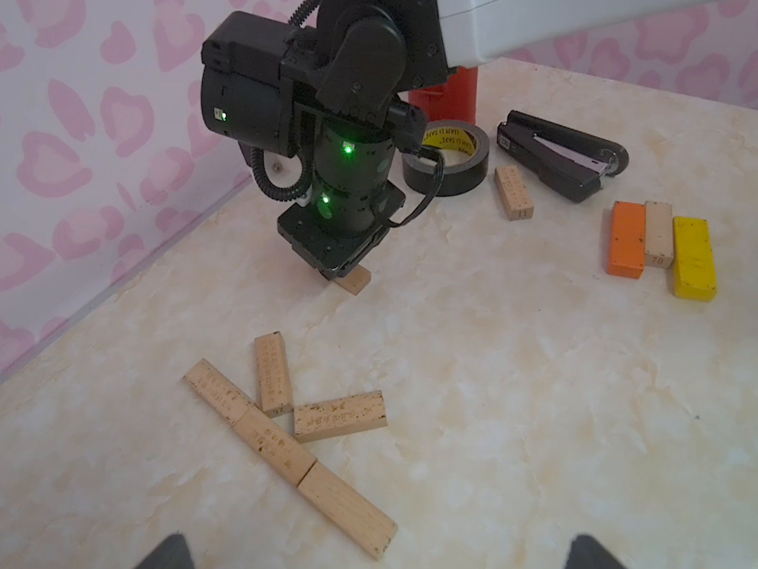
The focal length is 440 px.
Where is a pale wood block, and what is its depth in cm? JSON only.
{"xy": [354, 414], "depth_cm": 35.8}
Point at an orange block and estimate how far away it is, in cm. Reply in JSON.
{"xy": [625, 264], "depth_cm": 41.3}
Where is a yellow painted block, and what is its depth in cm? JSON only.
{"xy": [695, 258], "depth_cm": 40.7}
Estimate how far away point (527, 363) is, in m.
0.382
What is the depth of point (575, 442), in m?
0.339
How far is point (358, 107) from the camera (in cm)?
23.0
